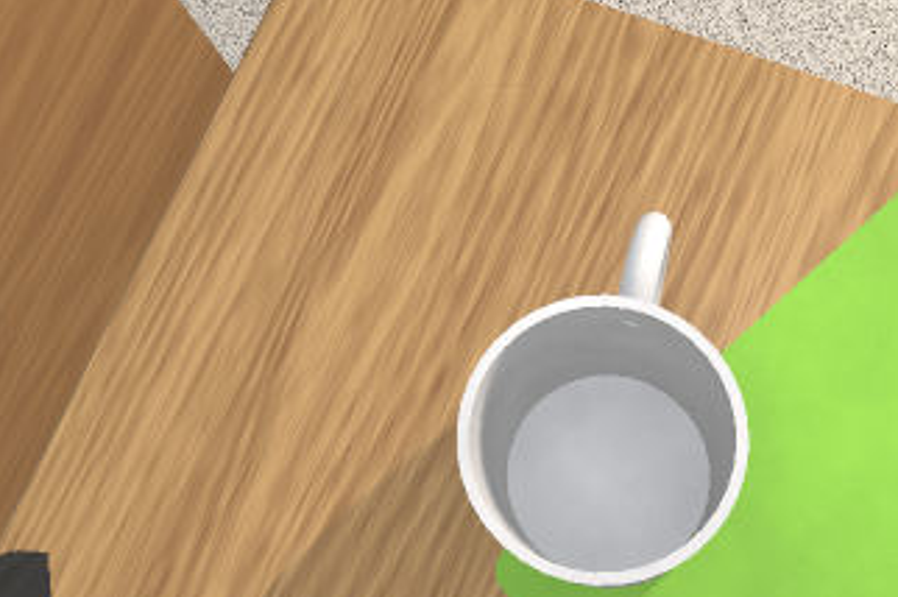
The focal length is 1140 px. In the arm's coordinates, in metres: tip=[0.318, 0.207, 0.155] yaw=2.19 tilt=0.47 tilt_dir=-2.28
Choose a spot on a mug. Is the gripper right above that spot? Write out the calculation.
Mug: at (603, 431)
Spot straight below the gripper: (572, 590)
Offset right in the picture ≈ 0.011 m
Offset up in the picture ≈ 0.052 m
Picture right, in the arm's axes = (cos(yaw), sin(yaw)) = (cos(2.19), sin(2.19)) = (-0.580, 0.814)
Picture up, in the arm's axes = (-sin(yaw), cos(yaw)) = (-0.814, -0.580)
Move = offset right × picture right + offset up × picture up = 0.011 × (-0.580, 0.814) + 0.052 × (-0.814, -0.580) = (-0.049, -0.021) m
Goal = tip + move = (0.318, 0.207) + (-0.049, -0.021) = (0.269, 0.186) m
Length of the move = √((-0.049)² + (-0.021)²) = 0.053 m
Lined up (within 0.02 m)? 0.053 ≥ 0.02, so no
